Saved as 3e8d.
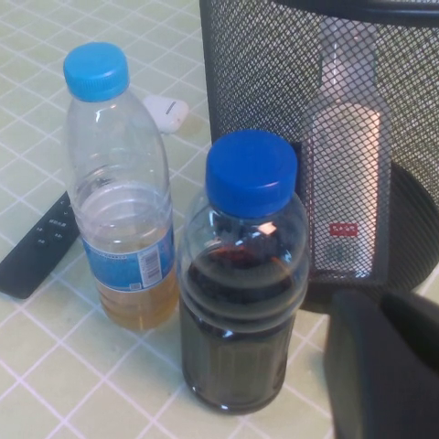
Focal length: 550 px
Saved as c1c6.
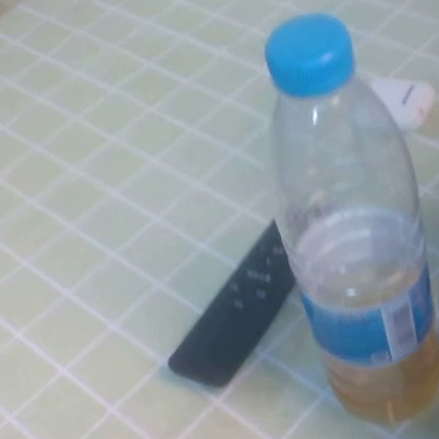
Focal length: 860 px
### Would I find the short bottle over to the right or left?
right

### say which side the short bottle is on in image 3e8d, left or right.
left

